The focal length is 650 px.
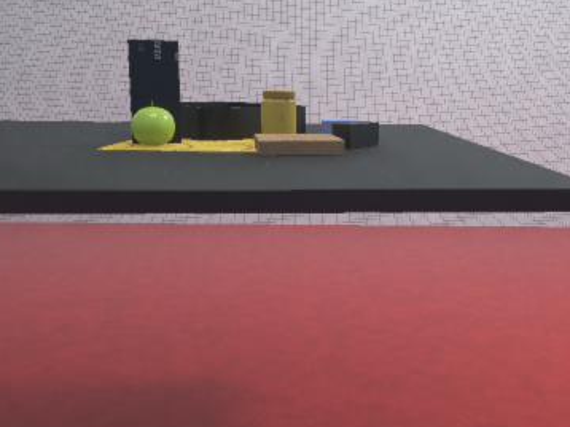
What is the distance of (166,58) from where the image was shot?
1.168m

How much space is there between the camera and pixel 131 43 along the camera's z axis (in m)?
1.156

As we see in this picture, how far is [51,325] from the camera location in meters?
2.521

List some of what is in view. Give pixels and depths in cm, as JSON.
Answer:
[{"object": "box", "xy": [155, 78], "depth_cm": 117.2}, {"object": "jar", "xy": [277, 112], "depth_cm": 116.3}]

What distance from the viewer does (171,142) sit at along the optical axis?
1.197 meters

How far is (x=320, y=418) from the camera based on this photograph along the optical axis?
177.1 cm

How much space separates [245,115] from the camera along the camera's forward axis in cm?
127.6

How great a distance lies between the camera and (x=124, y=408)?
1875 mm

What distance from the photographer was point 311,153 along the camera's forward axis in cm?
101.4
